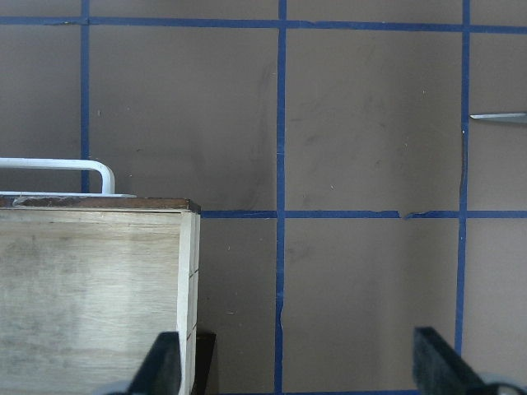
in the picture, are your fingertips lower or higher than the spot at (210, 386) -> higher
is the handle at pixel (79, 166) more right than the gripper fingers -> no
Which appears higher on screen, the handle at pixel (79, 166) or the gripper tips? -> the handle at pixel (79, 166)
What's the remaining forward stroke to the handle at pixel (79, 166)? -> 0.197 m
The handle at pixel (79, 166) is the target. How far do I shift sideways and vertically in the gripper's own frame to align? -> 0.182 m to the left / 0.065 m up
